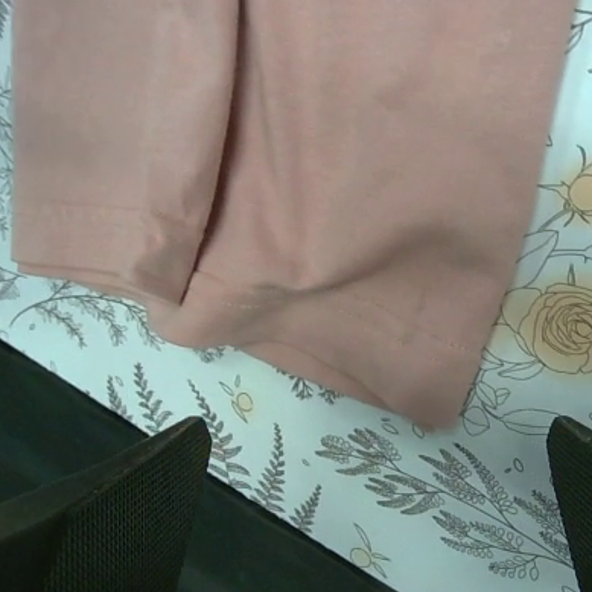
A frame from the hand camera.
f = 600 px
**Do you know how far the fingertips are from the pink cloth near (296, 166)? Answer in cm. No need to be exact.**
9

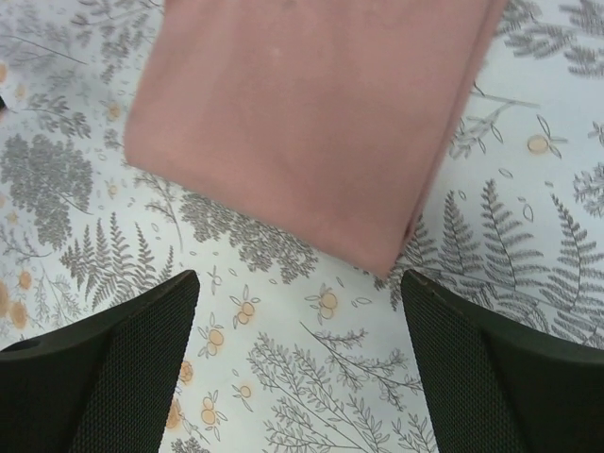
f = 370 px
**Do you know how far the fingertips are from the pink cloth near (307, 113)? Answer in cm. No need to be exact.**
12

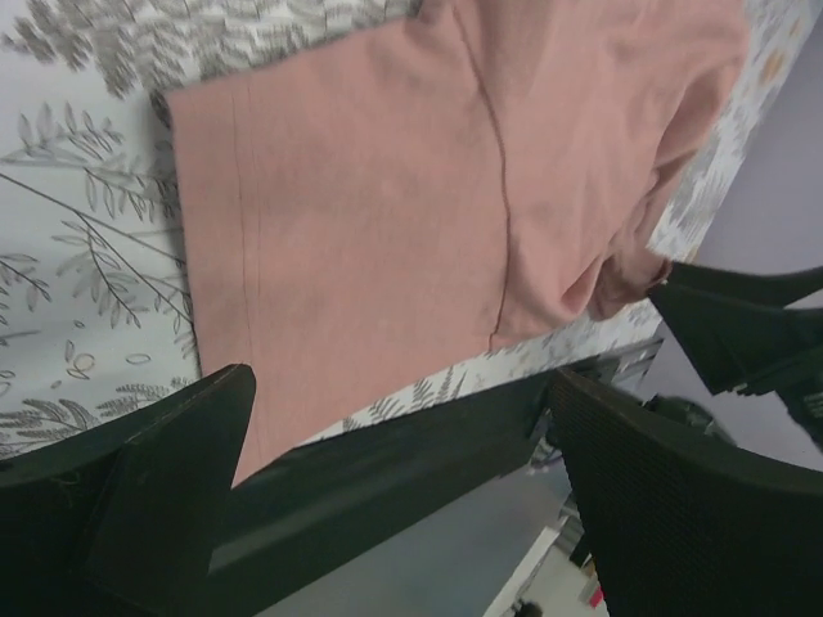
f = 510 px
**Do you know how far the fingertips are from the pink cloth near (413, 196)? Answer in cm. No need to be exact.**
9

